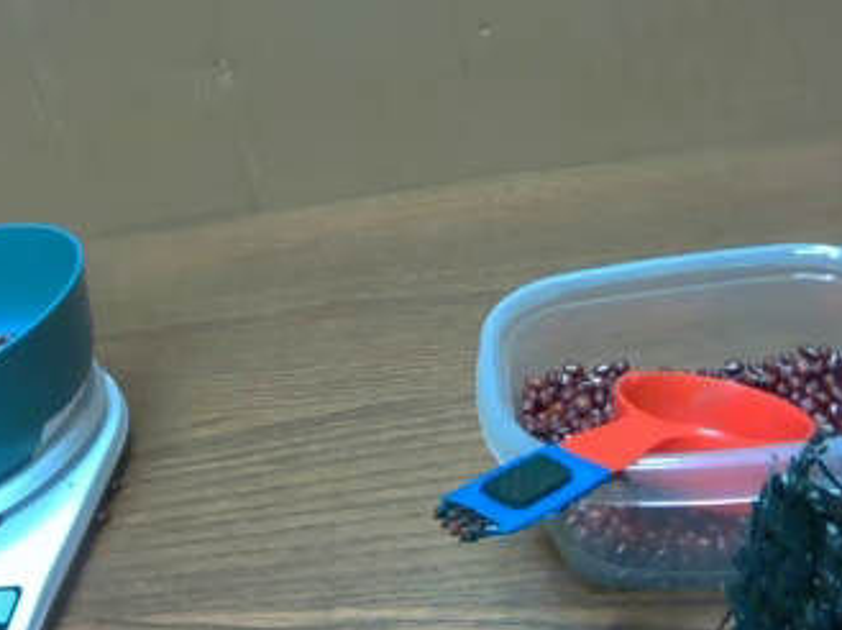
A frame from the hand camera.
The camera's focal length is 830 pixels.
vertical error from the gripper's centerline to the white scale near (16, 531), wrist view:
down 0.20 meters
required vertical gripper shift to the scoop near (477, 516), wrist frame:
down 0.09 meters
required lateral move for the white scale near (16, 531):
left
